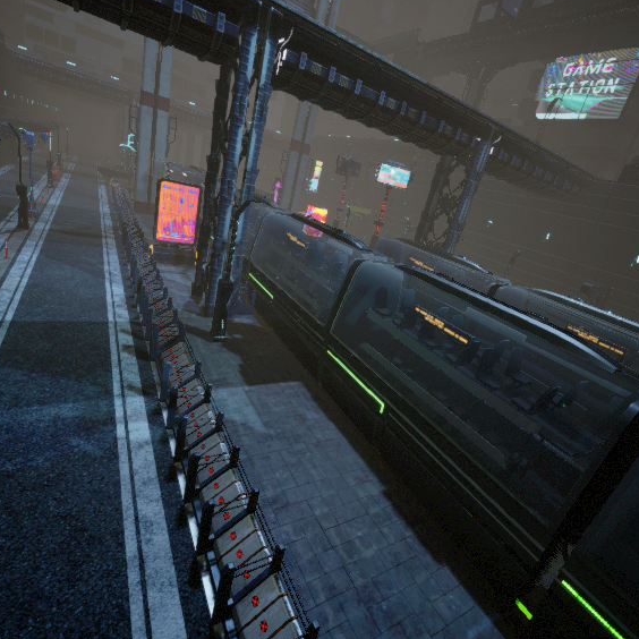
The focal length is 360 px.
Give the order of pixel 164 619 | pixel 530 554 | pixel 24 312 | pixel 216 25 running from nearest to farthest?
1. pixel 164 619
2. pixel 530 554
3. pixel 216 25
4. pixel 24 312

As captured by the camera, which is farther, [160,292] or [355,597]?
[160,292]

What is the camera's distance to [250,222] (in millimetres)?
21164

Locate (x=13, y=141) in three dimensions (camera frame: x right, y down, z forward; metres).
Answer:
(-34.90, -20.42, 43.00)

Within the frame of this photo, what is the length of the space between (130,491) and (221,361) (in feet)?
19.5

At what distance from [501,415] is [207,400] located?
7998 millimetres

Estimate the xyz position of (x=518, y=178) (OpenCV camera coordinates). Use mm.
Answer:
(13352, -9453, 23564)

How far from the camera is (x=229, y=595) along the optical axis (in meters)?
6.10

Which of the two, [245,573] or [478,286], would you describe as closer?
[245,573]

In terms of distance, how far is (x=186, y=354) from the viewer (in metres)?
11.9

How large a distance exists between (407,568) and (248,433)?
16.6 feet

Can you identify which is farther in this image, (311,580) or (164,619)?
(311,580)

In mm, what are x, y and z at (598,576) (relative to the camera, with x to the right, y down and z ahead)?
(4486, 4113, 5640)

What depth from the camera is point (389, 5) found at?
65.9m

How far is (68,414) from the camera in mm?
9444

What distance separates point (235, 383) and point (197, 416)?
282 cm

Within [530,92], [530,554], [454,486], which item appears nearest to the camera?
[530,554]

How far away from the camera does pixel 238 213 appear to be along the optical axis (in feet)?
42.8

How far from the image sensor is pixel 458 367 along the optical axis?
965 centimetres

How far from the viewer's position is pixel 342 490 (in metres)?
9.03

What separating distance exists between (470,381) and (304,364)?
7.62 meters

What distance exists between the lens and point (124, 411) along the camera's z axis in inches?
391

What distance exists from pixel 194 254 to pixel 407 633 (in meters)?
21.3
